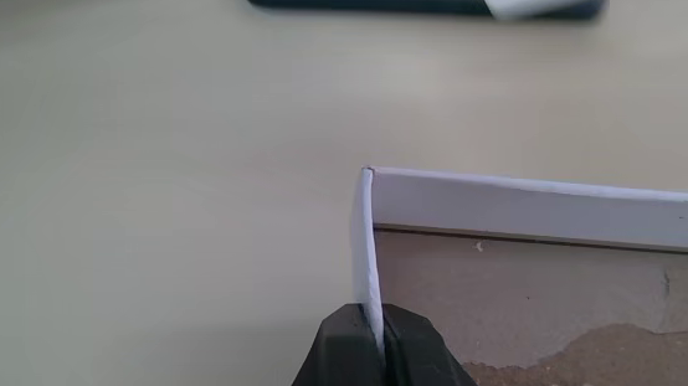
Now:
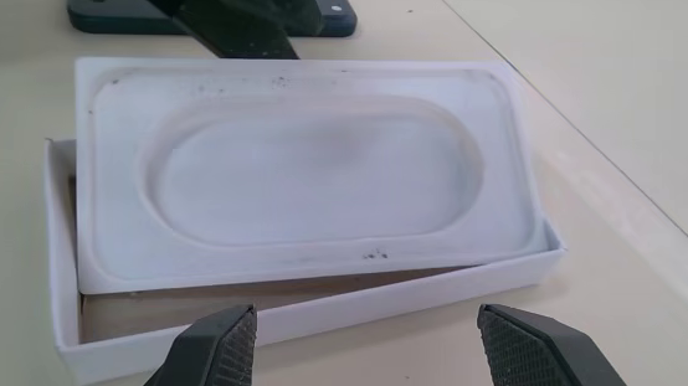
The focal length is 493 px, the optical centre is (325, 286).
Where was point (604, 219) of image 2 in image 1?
out of view
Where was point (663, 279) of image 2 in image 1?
out of view
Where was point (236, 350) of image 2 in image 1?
on the gripper
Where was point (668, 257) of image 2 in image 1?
out of view
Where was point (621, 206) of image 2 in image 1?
out of view
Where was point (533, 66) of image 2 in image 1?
out of view
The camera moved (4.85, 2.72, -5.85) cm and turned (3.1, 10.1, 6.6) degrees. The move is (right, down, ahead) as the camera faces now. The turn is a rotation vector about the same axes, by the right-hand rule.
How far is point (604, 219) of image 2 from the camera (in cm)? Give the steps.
Same point in image 1: out of view, so can't triangulate
Depth by eye ≈ 23.6 cm
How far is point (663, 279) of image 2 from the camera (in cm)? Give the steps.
Same point in image 1: out of view, so can't triangulate
Depth by eye ≈ 21.7 cm
